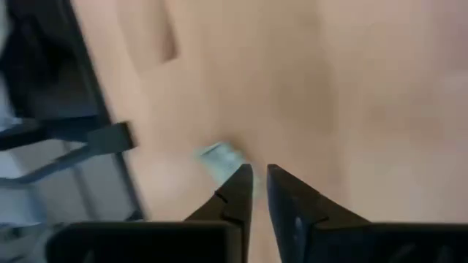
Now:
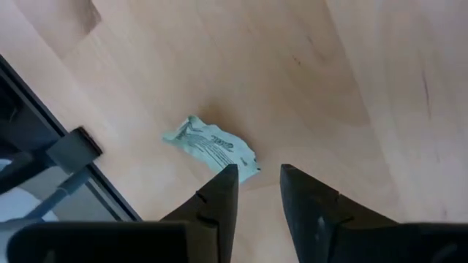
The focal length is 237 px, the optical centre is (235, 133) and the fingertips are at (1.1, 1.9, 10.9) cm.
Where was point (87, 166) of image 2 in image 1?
[117, 153]
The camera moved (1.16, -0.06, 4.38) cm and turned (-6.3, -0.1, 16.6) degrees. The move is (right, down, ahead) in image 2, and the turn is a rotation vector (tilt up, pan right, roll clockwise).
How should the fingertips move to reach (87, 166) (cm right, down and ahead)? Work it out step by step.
Match in image 1: (117, 153)
Lens distortion: small
Corrected for the turn = (117, 153) rotated by (6.3, 0.1, -16.6) degrees = (126, 160)
Disparity in x = 126 − 87 = 39 px
Pixels from centre = 126 − 235 = -109 px
Depth = (focal length × move right − pixels from centre × move ahead) ÷ disparity = (237 × 1.16 − (-109) × 4.38) ÷ 39 = (274.92 − (-477.42)) ÷ 39 = 752.34 ÷ 39 = 19.3 cm
Right of the camera = (x − centre x) × depth ÷ focal length = (87 − 235) × 19.3 ÷ 237 = -12.1 cm
Down from the camera = (y − centre y) × depth ÷ focal length = (166 − 133) × 19.3 ÷ 237 = 2.7 cm
Offset = (right, down, depth) − fingertips = (-12.1, 2.7, 19.3) − (1.1, 1.9, 10.9) = (-13.2, 0.8, 8.4) cm
Between the fingers? no
